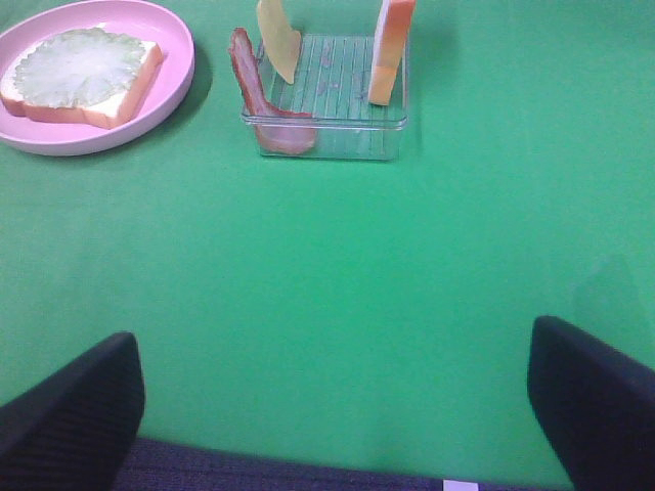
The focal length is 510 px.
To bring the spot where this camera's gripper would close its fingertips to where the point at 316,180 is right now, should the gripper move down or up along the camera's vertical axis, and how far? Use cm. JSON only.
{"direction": "up", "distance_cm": 7.0}

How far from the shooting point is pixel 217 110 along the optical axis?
47.8cm

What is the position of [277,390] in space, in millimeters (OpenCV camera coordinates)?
(-32, 105, 330)

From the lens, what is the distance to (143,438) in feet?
1.042

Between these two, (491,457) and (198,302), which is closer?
(491,457)

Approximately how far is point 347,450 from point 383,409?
1.29 inches

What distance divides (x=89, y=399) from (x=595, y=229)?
38.4 centimetres

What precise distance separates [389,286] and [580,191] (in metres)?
0.176

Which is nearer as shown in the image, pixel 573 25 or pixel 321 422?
pixel 321 422

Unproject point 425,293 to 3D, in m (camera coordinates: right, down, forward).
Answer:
(0.070, 0.047, 0.364)

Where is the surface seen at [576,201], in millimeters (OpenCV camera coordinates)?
(195, -21, 404)

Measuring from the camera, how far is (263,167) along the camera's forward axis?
43.8cm

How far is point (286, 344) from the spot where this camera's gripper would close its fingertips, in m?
0.233

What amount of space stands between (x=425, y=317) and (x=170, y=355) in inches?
6.89

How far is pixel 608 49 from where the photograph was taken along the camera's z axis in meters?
0.505

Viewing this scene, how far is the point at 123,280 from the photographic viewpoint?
0.380 metres

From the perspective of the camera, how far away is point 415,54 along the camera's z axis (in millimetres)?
512

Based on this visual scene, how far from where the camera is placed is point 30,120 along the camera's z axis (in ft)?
1.546

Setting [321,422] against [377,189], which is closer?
[321,422]

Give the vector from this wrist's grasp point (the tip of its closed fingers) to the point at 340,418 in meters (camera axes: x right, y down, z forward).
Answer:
(0.008, 0.088, 0.198)

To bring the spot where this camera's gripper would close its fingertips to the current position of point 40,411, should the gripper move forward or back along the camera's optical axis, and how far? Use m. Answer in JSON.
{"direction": "back", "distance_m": 0.037}

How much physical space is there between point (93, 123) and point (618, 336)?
1.474 ft

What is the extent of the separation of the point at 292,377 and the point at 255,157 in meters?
0.198

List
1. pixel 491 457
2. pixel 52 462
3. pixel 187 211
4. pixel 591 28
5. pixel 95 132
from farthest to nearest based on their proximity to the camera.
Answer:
pixel 591 28, pixel 95 132, pixel 187 211, pixel 491 457, pixel 52 462

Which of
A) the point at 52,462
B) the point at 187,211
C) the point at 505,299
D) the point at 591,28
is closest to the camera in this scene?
the point at 52,462

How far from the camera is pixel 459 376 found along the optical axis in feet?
1.083

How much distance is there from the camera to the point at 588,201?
404 millimetres
